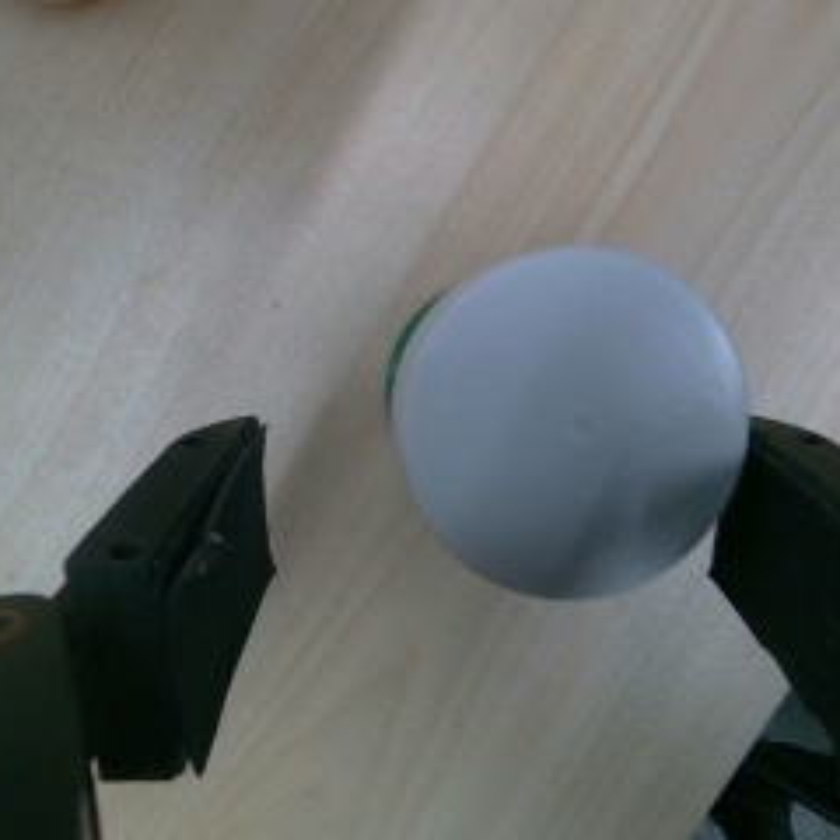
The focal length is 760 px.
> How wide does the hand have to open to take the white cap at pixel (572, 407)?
4.1 cm
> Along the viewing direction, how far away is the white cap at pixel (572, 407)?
8.8 cm
